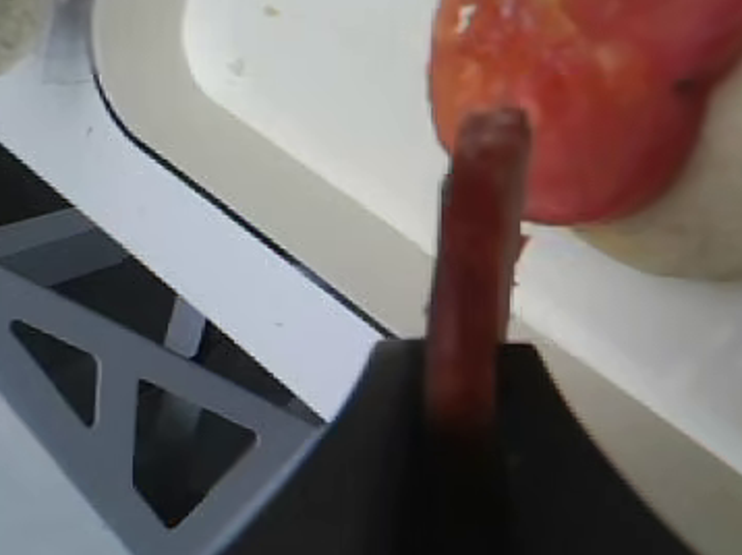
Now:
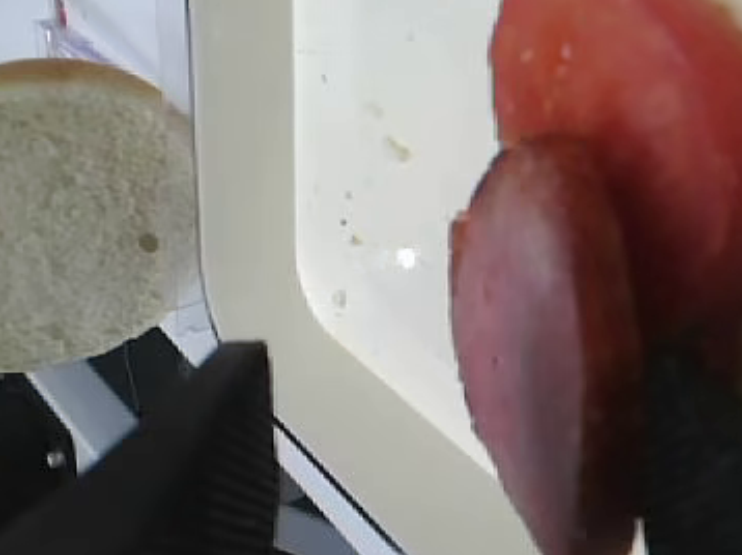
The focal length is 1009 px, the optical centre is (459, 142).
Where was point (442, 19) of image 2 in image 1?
out of view
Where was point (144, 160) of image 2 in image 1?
out of view
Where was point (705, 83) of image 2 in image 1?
out of view
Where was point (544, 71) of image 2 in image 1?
out of view
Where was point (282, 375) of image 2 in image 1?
[171, 131]
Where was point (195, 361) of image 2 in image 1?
out of view
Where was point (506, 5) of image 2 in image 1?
out of view
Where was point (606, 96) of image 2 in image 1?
out of view
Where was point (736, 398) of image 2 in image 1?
on the gripper
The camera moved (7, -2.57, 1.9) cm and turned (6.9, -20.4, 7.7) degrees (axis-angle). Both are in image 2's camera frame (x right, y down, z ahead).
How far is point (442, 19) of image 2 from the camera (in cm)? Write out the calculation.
In image 1: out of view, so can't triangulate
Depth ~ 20.5 cm
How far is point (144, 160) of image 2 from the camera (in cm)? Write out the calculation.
In image 1: out of view, so can't triangulate
Depth ~ 28.5 cm
